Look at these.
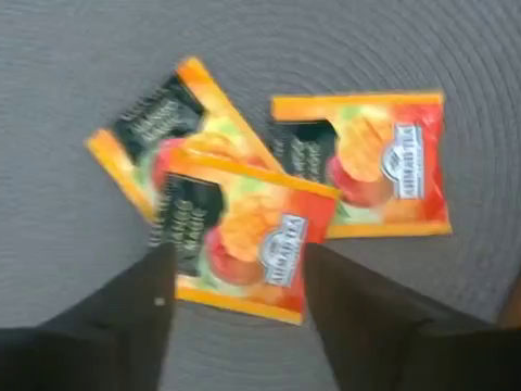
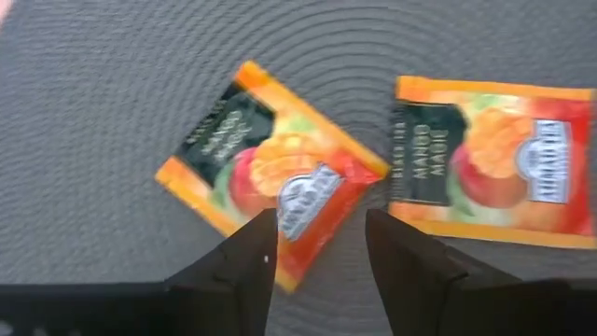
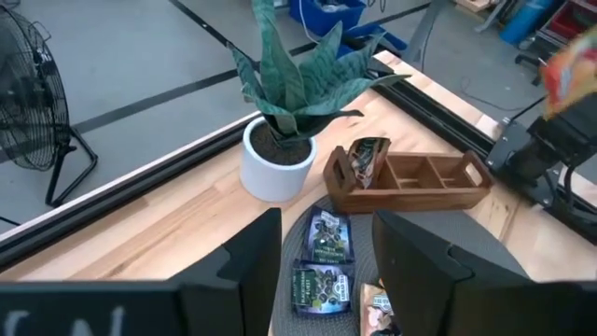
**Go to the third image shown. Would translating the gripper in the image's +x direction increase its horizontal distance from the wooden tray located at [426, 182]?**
no

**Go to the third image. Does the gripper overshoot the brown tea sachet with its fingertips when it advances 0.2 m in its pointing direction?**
no

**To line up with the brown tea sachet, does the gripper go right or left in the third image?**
right

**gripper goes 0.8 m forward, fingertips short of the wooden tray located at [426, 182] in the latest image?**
no

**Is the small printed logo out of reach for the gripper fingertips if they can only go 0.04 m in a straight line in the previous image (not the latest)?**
no

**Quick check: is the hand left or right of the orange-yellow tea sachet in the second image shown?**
right

